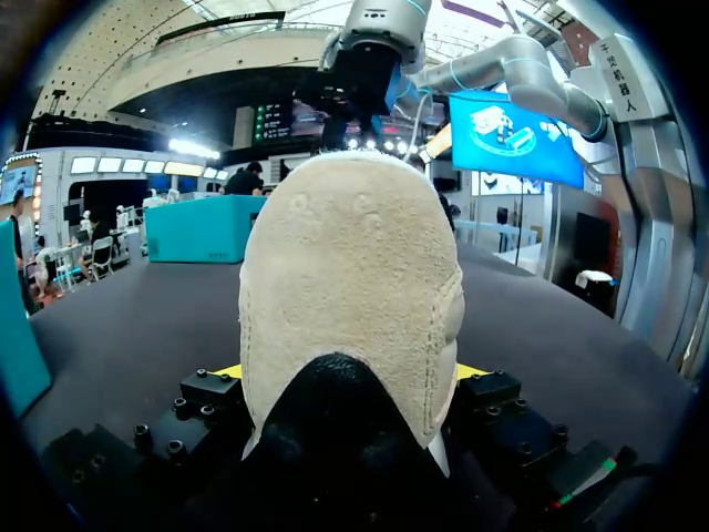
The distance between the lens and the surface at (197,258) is 43.4 centimeters.
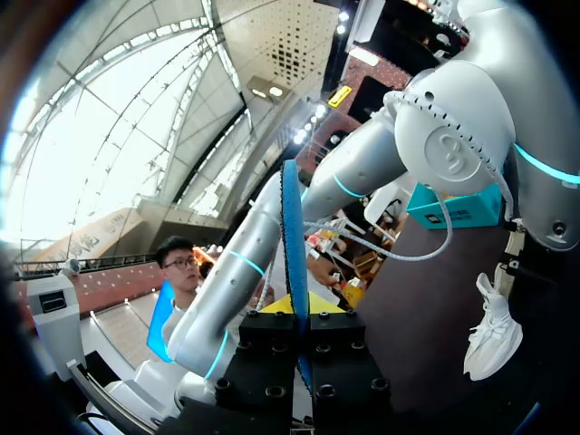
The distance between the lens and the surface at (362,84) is 501.2 centimeters.
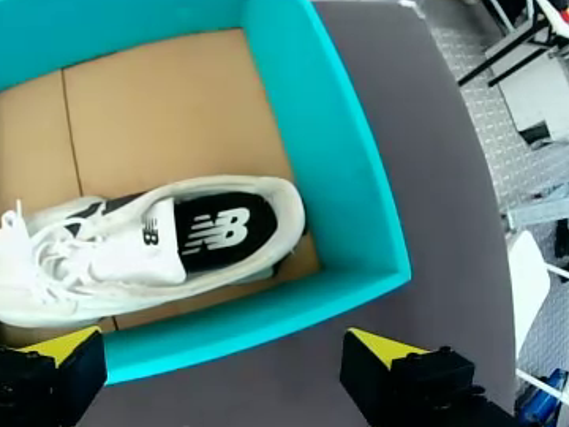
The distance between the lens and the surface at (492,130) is 156.9 centimeters.
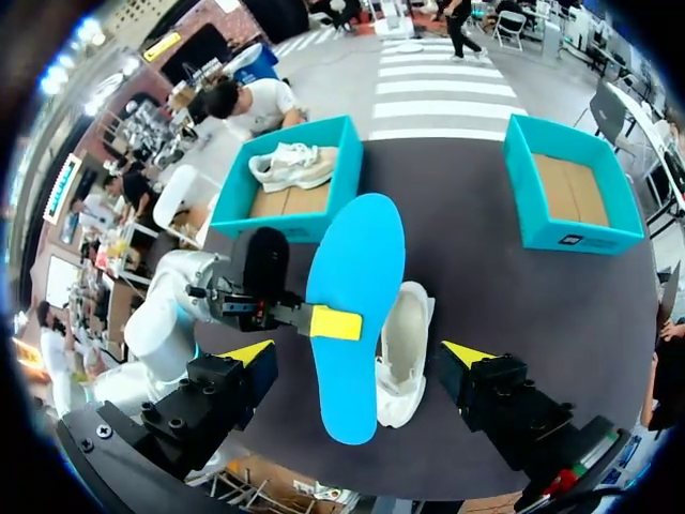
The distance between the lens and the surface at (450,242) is 46.6 centimeters.
